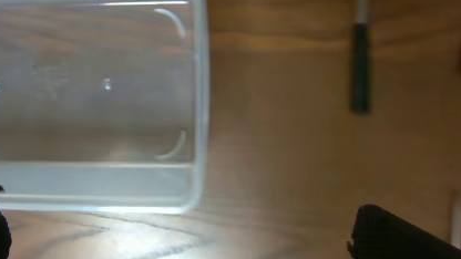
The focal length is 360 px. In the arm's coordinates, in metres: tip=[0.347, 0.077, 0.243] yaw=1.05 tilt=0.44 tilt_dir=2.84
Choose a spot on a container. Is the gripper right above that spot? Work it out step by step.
Container: at (19, 62)
Where the gripper would land: (205, 139)
Gap right in the picture ≈ -0.190 m
Gap up in the picture ≈ 0.076 m
Picture right, in the arm's axes = (cos(yaw), sin(yaw)) = (cos(1.05), sin(1.05)) = (0.498, 0.867)
Picture up, in the arm's axes = (-sin(yaw), cos(yaw)) = (-0.867, 0.498)
Move = gap right · picture right + gap up · picture up = -0.190 · (0.498, 0.867) + 0.076 · (-0.867, 0.498) = (-0.161, -0.127) m
Target = tip + move = (0.347, 0.077) + (-0.161, -0.127) = (0.186, -0.050) m
Distance to move = √((-0.161)² + (-0.127)²) = 0.205 m
Lined up (within 0.02 m)? 0.205 ≥ 0.02, so no
